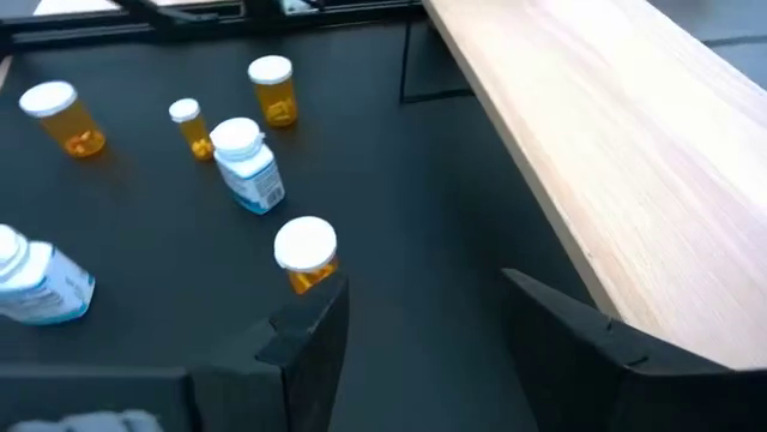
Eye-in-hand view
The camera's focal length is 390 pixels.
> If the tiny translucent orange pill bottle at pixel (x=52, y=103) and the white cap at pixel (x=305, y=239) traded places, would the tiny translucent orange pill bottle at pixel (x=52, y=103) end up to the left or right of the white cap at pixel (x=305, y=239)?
Right
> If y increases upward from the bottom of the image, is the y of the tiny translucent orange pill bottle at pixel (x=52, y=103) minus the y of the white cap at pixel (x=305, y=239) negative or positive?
Positive
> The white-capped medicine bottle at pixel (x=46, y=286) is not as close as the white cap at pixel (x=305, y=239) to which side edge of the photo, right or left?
Right
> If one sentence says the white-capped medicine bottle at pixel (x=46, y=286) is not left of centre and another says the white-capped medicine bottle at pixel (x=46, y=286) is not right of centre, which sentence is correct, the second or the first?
The second
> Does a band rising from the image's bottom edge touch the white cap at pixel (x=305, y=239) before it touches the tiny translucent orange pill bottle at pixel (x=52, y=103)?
Yes
